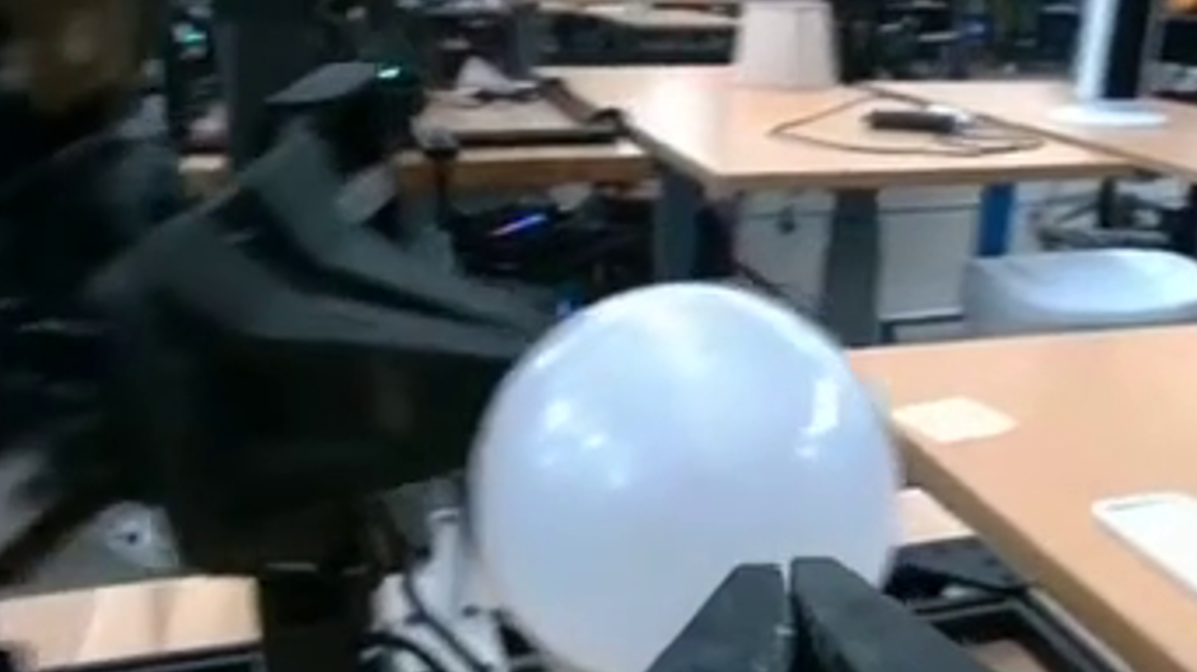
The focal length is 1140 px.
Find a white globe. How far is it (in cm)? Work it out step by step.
Position in the image: (687, 456)
Edges: (488, 578), (853, 378)
Apparent size = sqrt((853 - 488)^2 + (578 - 378)^2) = 416 px
True size: about 5.1 cm
Depth = focal length * true size / apparent size = 1140 * 5.1 / 416 = 14.0 cm
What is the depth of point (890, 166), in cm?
189.9
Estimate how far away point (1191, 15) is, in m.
3.462
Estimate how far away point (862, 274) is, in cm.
208.9
